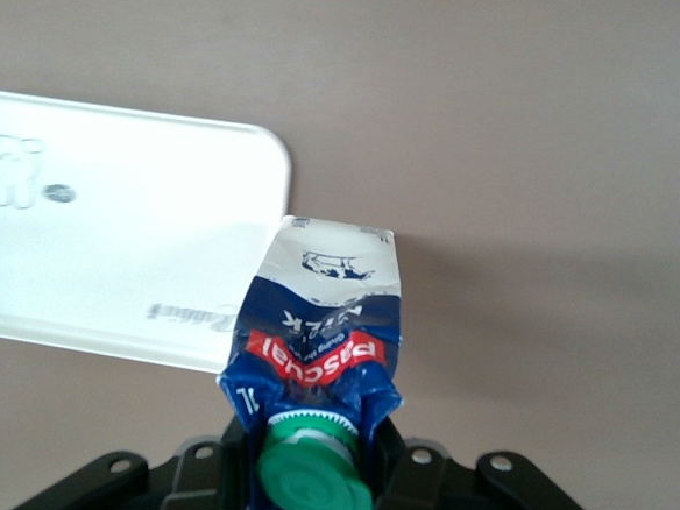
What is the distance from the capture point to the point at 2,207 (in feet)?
1.333

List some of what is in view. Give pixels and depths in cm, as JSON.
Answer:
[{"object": "green cap", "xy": [311, 481], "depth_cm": 11.9}]

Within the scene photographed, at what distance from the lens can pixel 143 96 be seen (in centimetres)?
37.5

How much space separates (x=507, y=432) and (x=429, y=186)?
0.236m

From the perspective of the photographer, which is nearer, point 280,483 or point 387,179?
point 280,483

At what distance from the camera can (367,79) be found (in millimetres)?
355

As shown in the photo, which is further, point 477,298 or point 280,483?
point 477,298

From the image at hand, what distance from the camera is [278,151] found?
0.366 m

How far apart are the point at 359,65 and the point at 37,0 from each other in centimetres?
26.6

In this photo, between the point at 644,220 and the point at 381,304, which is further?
the point at 644,220

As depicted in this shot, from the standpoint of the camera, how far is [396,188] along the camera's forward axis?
371 mm

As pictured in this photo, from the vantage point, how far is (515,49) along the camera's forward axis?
340 mm

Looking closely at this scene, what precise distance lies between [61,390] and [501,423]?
0.425 metres

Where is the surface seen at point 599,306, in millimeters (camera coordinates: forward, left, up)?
(376, -219, -44)

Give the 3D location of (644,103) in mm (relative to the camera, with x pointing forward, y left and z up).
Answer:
(339, -233, 116)

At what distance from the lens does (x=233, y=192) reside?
0.378 m

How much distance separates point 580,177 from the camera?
35.5 centimetres

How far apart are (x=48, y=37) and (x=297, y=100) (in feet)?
0.700
